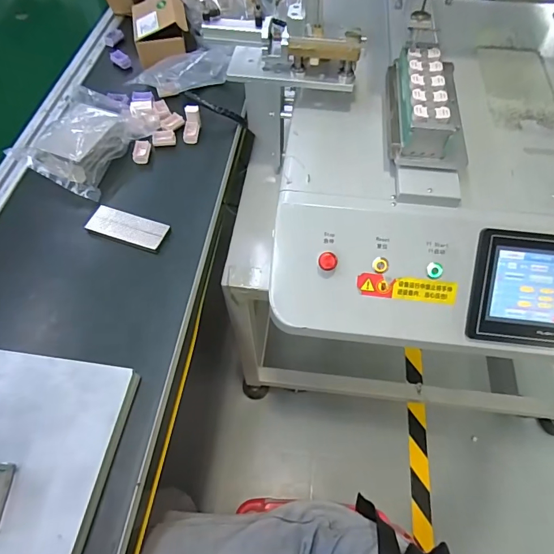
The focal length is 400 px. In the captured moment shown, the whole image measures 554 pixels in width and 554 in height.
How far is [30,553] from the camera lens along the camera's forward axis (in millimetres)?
350

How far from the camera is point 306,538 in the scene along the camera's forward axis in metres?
0.47

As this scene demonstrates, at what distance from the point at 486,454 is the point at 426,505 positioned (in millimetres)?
233

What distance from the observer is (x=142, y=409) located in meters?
0.44

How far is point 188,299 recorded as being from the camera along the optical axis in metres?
0.51

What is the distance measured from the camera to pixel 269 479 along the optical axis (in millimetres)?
1075

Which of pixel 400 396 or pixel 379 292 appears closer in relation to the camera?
pixel 379 292

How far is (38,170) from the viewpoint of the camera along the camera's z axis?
57.8 cm

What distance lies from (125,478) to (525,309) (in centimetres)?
51.0

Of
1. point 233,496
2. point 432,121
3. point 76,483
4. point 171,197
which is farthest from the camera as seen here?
point 233,496

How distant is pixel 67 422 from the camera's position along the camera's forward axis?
40.0 centimetres

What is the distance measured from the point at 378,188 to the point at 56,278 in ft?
1.48

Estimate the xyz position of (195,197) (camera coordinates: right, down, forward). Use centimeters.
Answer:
(-12.1, -11.9, 59.4)

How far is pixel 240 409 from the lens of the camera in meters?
1.14

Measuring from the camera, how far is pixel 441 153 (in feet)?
1.67

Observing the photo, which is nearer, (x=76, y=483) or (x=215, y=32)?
(x=76, y=483)

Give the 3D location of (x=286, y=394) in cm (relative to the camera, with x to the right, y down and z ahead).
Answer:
(2.9, 34.6, 117.9)

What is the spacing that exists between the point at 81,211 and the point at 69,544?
0.41m

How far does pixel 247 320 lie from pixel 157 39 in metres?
0.54

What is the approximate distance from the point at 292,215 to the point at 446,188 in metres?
0.20

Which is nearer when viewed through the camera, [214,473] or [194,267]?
[194,267]

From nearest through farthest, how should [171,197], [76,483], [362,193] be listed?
[76,483] → [362,193] → [171,197]

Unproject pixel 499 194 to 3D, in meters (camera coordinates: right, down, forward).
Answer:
(0.301, -0.111, 0.531)
